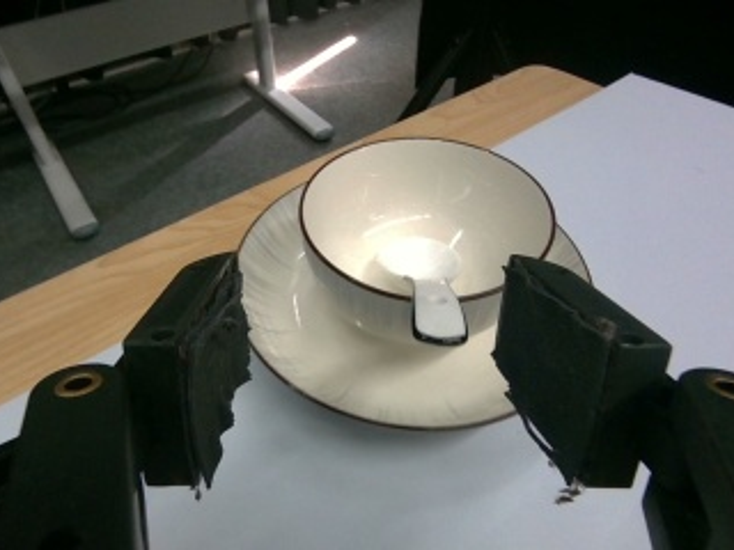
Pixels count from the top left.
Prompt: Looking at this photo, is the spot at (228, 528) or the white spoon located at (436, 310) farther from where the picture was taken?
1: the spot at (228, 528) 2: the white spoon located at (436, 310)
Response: 1: the spot at (228, 528)

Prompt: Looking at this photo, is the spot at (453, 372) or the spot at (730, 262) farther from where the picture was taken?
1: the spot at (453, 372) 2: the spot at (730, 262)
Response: 2: the spot at (730, 262)

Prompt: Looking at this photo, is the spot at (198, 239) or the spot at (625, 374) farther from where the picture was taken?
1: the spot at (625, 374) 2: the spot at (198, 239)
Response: 2: the spot at (198, 239)

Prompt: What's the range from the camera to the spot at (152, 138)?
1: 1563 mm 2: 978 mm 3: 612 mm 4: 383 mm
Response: 1: 1563 mm

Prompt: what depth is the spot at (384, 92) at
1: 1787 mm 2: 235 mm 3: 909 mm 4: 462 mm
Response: 1: 1787 mm

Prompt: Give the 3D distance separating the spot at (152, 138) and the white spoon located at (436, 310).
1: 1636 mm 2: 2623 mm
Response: 1: 1636 mm

